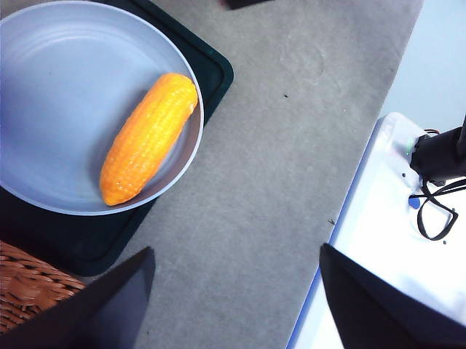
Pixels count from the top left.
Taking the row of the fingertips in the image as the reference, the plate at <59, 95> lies above it.
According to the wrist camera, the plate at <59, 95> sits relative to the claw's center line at 3.1 centimetres up.
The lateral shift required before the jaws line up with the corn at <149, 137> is 8.0 centimetres left.
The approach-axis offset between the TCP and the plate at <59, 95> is 21.5 centimetres.
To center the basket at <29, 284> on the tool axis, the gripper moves 15.3 centimetres left and 8.8 centimetres down.
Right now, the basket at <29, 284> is 20.0 centimetres from the gripper tips.
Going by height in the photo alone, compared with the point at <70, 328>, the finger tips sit higher.
